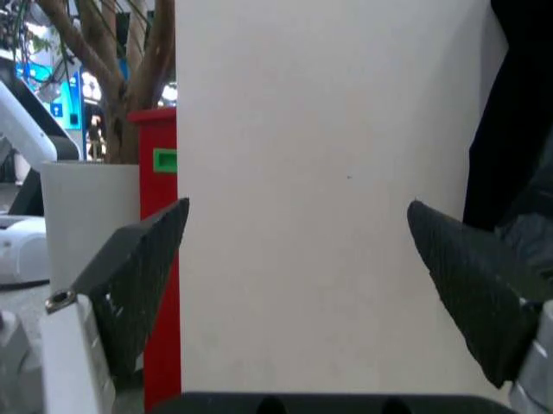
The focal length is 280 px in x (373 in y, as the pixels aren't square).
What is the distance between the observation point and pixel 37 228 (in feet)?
4.41

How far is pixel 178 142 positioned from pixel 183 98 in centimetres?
5.2

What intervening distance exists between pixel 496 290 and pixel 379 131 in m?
0.35

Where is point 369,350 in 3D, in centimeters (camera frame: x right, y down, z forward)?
(14.5, 16.5, 43.3)

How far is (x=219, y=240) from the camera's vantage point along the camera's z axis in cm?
45.2

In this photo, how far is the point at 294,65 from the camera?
1.336 ft

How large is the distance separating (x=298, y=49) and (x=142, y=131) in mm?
396

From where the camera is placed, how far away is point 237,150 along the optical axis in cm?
43.3

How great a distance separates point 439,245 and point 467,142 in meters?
0.36

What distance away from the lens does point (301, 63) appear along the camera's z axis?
1.330 ft

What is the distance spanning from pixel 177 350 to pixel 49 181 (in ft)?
1.44

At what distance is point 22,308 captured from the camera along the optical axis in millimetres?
1138

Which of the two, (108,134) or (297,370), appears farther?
(108,134)

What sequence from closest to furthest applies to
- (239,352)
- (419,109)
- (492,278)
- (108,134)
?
1. (492,278)
2. (419,109)
3. (239,352)
4. (108,134)

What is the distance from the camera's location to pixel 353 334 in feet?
1.43

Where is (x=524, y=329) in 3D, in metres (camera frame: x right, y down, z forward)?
(0.060, 0.022, 0.068)

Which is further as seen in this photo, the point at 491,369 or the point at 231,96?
the point at 231,96

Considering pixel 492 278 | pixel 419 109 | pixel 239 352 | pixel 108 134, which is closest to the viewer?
pixel 492 278

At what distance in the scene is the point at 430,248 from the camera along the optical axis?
0.10 metres

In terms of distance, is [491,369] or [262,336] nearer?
[491,369]

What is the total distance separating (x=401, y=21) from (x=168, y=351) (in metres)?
0.66

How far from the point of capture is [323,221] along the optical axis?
1.393 feet

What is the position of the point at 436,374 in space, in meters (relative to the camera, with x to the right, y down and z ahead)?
(0.242, 0.188, 0.420)
